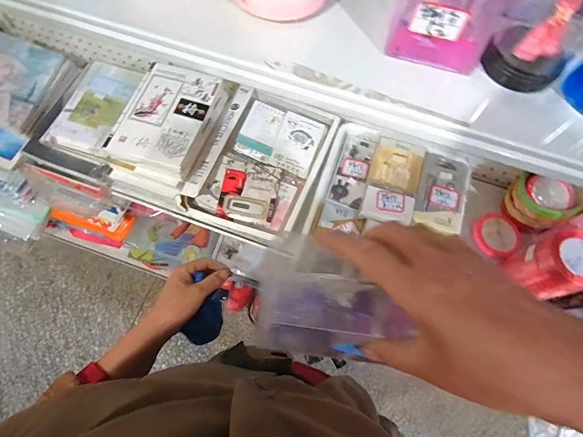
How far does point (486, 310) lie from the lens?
187mm

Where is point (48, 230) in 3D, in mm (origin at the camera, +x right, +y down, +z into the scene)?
(-900, 46, 1254)

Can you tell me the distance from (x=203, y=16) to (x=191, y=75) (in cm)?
34.1

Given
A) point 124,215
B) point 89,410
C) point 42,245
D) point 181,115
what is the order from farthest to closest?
1. point 42,245
2. point 124,215
3. point 181,115
4. point 89,410

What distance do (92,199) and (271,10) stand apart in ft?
1.99

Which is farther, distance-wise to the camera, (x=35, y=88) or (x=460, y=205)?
(x=35, y=88)

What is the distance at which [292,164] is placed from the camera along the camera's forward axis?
64.4cm

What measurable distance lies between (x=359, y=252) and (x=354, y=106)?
0.11 m

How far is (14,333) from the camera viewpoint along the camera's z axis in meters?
1.31

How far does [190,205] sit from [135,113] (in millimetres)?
178

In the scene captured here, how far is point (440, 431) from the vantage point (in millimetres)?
1287

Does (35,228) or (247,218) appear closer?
(247,218)

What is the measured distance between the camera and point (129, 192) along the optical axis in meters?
0.66

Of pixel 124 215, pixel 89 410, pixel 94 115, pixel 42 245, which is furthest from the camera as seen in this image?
pixel 42 245

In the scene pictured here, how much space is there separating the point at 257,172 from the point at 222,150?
7.8 cm

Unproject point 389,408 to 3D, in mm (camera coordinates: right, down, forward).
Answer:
(360, 703, 1310)

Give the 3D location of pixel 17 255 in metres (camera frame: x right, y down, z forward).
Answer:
(-1.129, 0.154, 1.394)

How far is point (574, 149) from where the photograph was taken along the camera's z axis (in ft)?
0.94

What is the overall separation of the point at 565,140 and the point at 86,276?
1.56 metres

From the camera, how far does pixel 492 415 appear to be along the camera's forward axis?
1.31 metres

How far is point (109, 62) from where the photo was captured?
753mm

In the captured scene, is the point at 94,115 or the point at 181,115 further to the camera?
the point at 94,115

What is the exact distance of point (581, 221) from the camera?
23.01 inches
